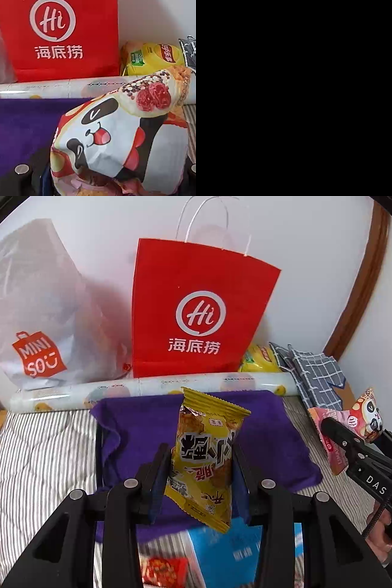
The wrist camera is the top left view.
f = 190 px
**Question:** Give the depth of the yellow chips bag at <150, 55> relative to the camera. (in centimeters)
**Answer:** 38.8cm

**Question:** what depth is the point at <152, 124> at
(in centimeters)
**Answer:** 7.0cm

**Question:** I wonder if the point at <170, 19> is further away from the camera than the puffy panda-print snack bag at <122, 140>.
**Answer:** Yes

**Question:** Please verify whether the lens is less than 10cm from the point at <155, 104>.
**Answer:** Yes

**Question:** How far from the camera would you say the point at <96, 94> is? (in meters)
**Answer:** 0.332m

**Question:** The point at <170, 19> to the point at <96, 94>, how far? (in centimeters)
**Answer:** 25.8cm

